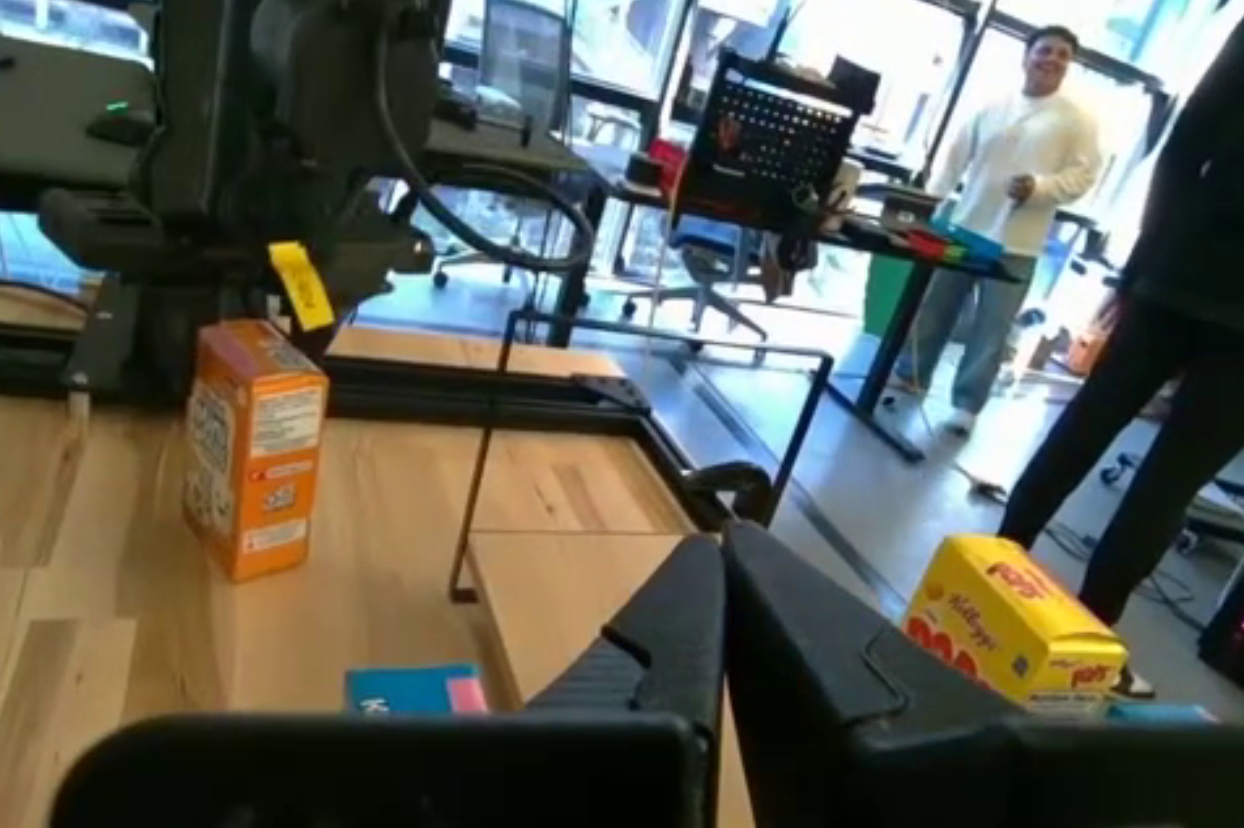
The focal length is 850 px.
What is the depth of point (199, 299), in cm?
55.4
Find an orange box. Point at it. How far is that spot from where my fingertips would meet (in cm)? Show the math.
Where the fingertips would meet: at (724, 554), depth ≈ 10.9 cm
Orange box: at (260, 385), depth ≈ 41.7 cm
Ahead = object depth - fingertip depth = 41.7 - 10.9 = 30.8 cm
Right of the fingertips ≈ -19.9 cm
Down from the fingertips ≈ -3.1 cm
Distance = √(ahead² + right² + down²) = √(30.8² + (-19.9)² + (-3.1)²) = 36.8 cm
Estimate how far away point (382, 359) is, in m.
0.723
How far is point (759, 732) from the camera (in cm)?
8.4
